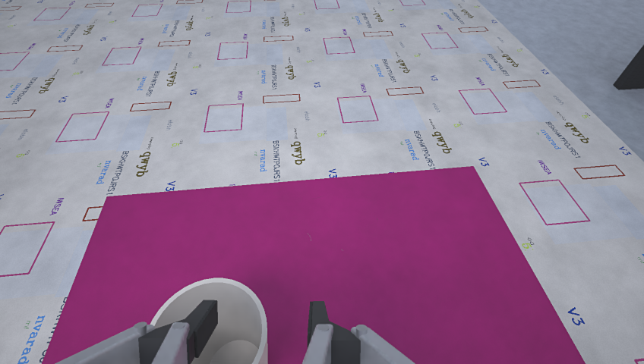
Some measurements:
Tell me the distance from the viewpoint to the surface at (413, 116). Answer in a sentence.
I'd estimate 48.3 centimeters.
The surface at (622, 326) and the surface at (102, 196): which one is nearer to the camera? Answer in a sentence.
The surface at (622, 326) is in front.
For this image, determine the depth of the surface at (284, 285). Tell me briefly.
31.4 centimeters, roughly.
What's the as-the-crow-flies distance from the cup at (233, 321) to the surface at (413, 116)? Answer in a sentence.
It comes to 36.6 centimeters.
How far are the surface at (452, 59) and the surface at (406, 79) from each other? Tell me briefly.
Roughly 11.3 centimeters.
From the camera, how far is the cup at (233, 321)? Answer in a sentence.
I'd say 25.5 centimeters.
Kindly provide the distance between the surface at (431, 128) and the surface at (622, 326). Answer in a sentence.
It comes to 28.9 centimeters.
